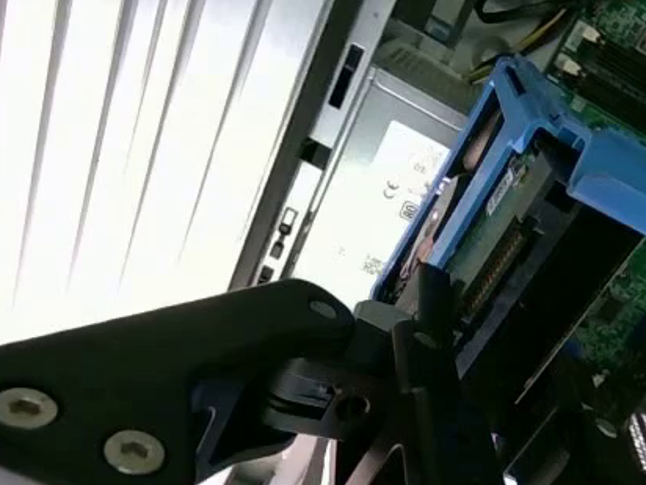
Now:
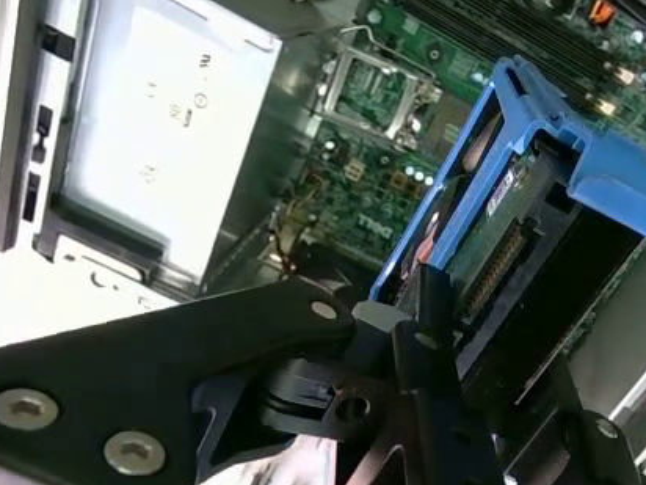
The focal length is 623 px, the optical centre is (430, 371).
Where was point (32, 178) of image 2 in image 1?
[265, 271]
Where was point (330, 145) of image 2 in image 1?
hidden
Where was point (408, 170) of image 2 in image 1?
hidden
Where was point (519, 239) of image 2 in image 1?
moved
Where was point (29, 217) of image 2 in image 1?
hidden
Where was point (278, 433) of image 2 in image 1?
on the gripper
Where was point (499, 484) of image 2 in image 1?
on the gripper
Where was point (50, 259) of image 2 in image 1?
hidden
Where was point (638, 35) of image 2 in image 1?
out of view
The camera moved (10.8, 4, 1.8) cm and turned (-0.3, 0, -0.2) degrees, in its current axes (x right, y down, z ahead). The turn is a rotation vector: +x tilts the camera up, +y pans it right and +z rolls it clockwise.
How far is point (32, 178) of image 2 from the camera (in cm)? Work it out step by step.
Match in image 1: (265, 271)
Lens distortion: small
Without the rotation = (265, 271) rotated by (0.3, 0, 0.2) degrees = (265, 267)
Parallax in x = 265 − 32 = 233 px
Pixels from centre = 265 − 430 = -165 px
Depth = (focal length × move right − pixels from centre × move ahead) / parallax = (623 × 10.8 − (-165) × 1.8) / 233 = (6728.4 − (-297)) / 233 = 7025.4 / 233 = 30.2 cm
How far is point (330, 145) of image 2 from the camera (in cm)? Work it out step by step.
Match in image 1: hidden, so can't triangulate
Depth ≈ 41.4 cm
